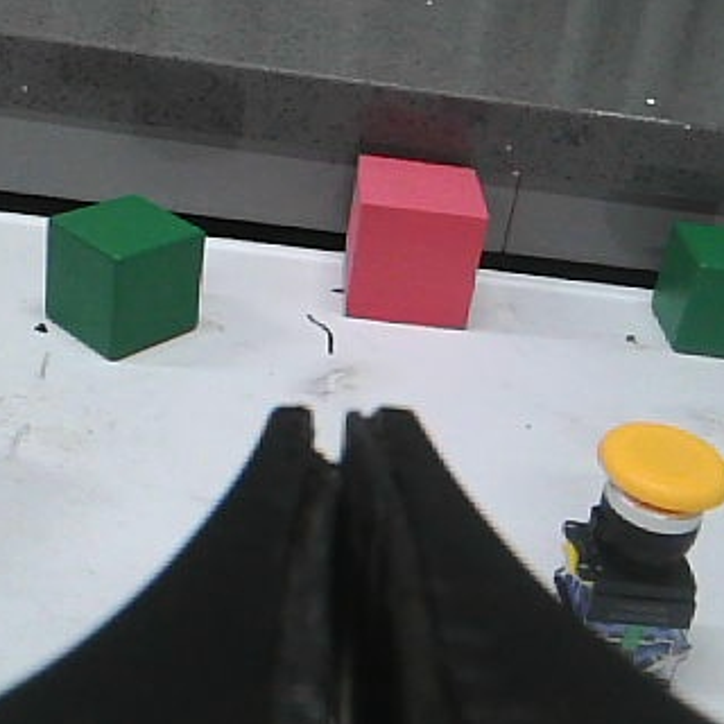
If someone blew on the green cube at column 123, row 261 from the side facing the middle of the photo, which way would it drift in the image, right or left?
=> Left.
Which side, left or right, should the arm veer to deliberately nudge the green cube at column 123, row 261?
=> Left.
